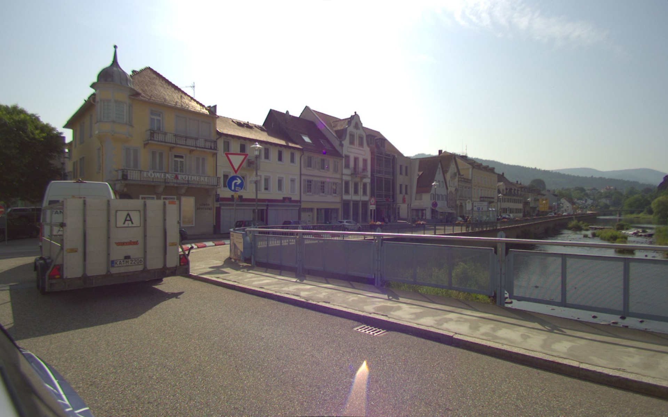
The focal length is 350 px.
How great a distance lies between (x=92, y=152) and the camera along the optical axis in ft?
93.9

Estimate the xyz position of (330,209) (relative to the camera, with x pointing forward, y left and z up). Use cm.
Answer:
(4457, -25, -28)

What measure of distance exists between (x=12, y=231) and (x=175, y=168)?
447 inches

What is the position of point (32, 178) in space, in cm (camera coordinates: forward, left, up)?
(2602, 2221, 213)

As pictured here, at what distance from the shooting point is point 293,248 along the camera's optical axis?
846 cm

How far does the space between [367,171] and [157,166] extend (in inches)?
1206

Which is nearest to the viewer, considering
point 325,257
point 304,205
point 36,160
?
point 325,257

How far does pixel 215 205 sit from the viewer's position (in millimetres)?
30873

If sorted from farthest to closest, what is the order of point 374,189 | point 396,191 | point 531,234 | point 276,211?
point 531,234
point 396,191
point 374,189
point 276,211

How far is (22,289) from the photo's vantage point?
23.9 feet

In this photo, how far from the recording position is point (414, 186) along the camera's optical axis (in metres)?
61.4

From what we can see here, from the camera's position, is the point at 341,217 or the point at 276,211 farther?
the point at 341,217

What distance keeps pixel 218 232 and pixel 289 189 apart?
9895 millimetres

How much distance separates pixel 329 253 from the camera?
7602 mm

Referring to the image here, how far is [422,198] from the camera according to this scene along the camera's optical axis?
68695 mm

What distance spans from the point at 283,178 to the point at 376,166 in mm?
21650

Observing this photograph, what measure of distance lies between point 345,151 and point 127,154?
2750 centimetres

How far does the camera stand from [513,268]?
5.13 m

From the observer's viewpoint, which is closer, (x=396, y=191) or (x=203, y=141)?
(x=203, y=141)

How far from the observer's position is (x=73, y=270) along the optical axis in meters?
5.63

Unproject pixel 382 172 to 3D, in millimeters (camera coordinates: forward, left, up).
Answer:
(54978, -8585, 5329)

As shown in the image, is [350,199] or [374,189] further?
[374,189]

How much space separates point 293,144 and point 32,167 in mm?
23568
